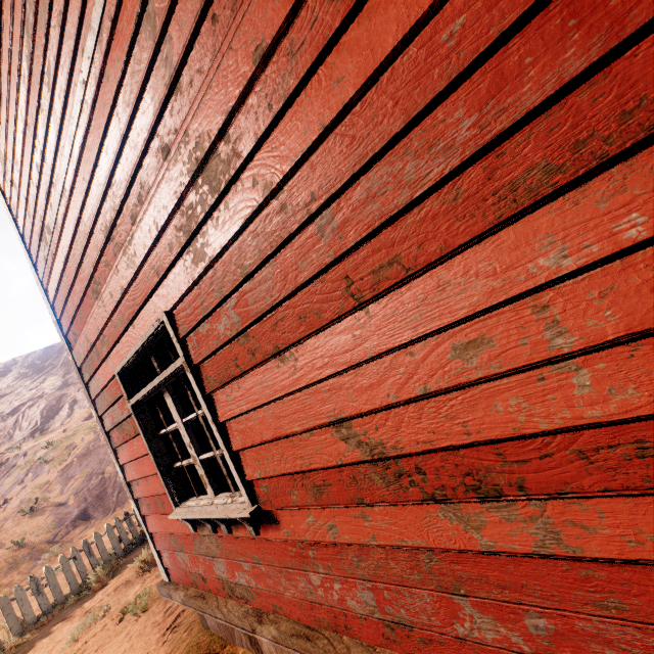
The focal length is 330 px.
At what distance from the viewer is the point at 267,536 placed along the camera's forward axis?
2223mm

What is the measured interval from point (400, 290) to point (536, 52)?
2.41 ft

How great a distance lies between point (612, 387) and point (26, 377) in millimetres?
56286

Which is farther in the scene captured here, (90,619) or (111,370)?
(90,619)

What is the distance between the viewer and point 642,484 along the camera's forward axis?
35.8 inches

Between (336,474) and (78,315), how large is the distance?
3.49 meters

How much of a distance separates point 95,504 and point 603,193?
18115 mm

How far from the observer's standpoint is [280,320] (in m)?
1.65

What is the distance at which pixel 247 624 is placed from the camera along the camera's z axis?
2535 mm

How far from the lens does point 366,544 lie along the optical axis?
1.64 m

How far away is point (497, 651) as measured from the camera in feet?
4.42

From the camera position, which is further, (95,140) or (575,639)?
(95,140)

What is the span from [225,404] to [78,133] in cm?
238

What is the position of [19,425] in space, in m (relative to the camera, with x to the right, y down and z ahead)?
(-27.76, 8.91, 29.56)

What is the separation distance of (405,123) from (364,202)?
279 millimetres

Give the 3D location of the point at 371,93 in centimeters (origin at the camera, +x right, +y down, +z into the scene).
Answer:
(15, -80, 112)

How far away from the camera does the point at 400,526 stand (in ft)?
4.90

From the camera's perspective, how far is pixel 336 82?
1.17m

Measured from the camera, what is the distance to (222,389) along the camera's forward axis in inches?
84.8

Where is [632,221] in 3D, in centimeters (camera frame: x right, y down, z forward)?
(75, -26, 80)

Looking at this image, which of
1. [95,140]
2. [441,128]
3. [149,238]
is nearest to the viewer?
[441,128]

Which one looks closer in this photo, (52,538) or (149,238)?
(149,238)

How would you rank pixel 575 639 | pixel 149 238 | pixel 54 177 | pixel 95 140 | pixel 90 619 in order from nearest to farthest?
pixel 575 639 → pixel 149 238 → pixel 95 140 → pixel 54 177 → pixel 90 619
